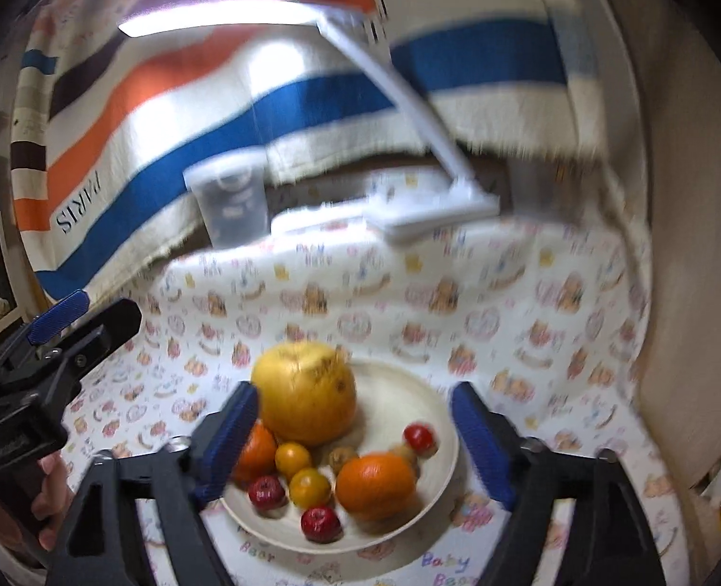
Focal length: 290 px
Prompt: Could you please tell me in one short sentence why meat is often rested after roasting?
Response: Resting helps the meat keep its juices when it is cut.

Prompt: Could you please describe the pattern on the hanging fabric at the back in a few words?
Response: Wavy blue, orange and dark stripes

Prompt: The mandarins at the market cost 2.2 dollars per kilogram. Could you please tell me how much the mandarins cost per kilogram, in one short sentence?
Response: The mandarins cost 2.2 dollars per kilogram.

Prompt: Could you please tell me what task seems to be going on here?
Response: A gripper seems to be getting ready to pick up an item from a plate of fruit.

Prompt: Depth to the spot at pixel 453,154, please. Give it in centimetres. A rough figure will do.
Response: The depth is 26 centimetres.

Prompt: Distance of the cream plate at 427,404 from the lens? Give it in centimetres. A rough figure will do.
Response: I'd say 24 centimetres.

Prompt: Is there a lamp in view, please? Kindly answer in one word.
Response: Yes

